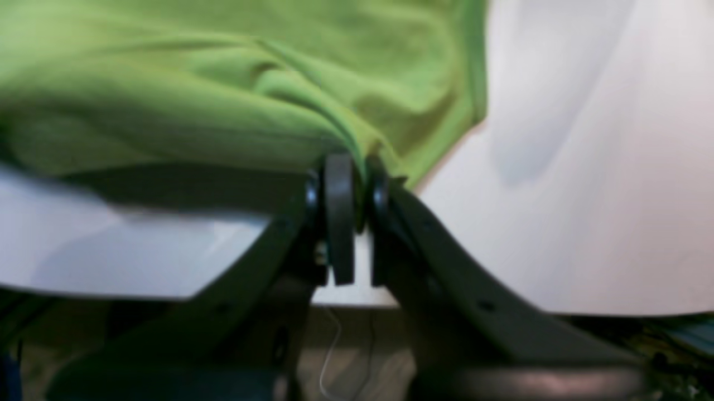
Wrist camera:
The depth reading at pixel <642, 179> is 259 mm.
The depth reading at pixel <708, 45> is 263 mm.
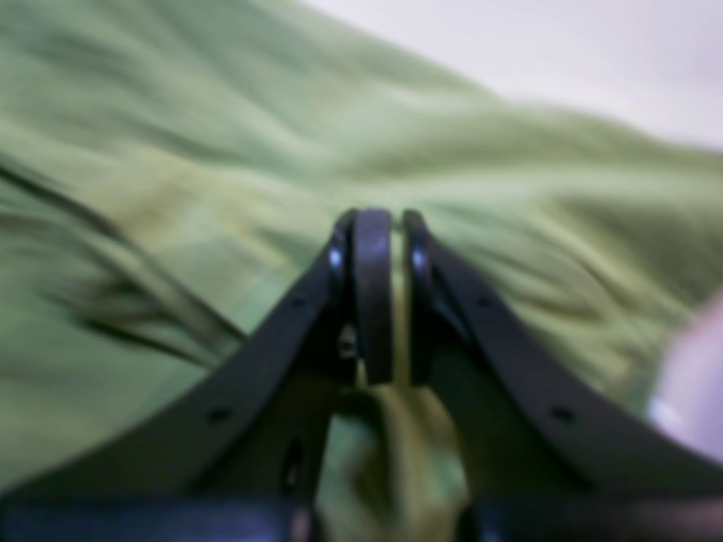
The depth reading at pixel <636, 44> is 161 mm.
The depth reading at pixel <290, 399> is 69 mm.
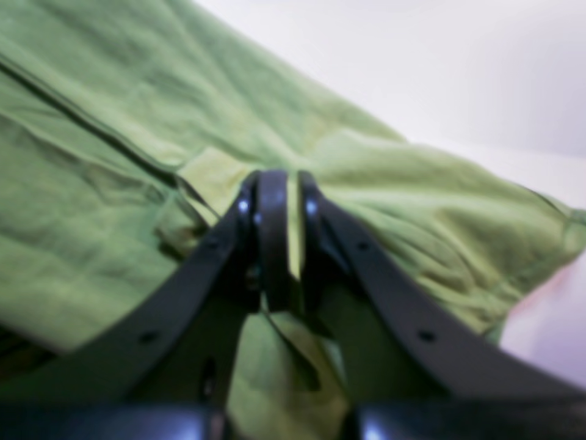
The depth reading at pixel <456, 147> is 217 mm.
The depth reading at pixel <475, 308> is 187 mm.
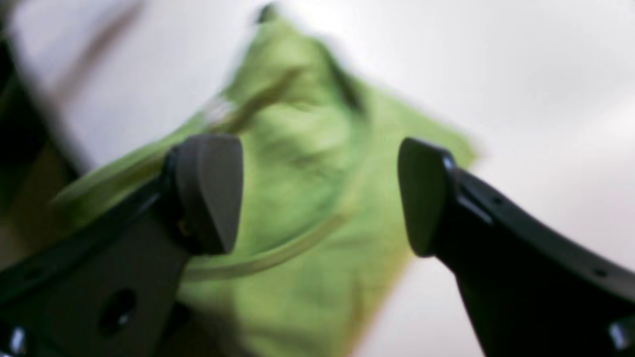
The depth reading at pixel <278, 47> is 210 mm.
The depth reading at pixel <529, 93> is 269 mm.
